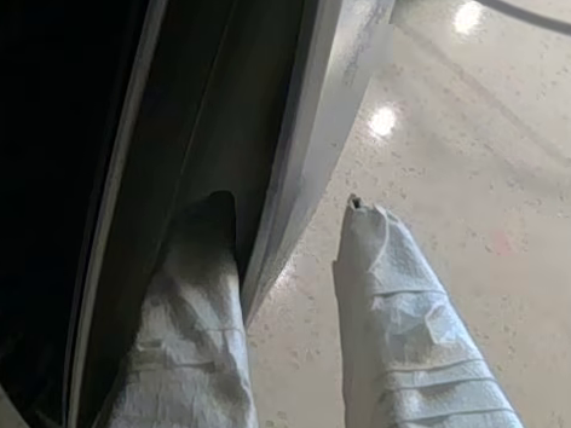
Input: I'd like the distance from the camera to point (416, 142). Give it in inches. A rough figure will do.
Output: I'd say 15 inches.
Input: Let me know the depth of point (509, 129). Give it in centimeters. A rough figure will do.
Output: 40 centimeters, roughly.
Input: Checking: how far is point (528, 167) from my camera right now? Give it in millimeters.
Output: 391 millimeters, roughly.
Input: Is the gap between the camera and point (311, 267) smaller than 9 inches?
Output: No.
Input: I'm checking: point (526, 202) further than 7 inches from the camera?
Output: Yes.
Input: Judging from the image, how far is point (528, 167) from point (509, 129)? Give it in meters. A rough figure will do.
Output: Somewhere around 0.02 meters.
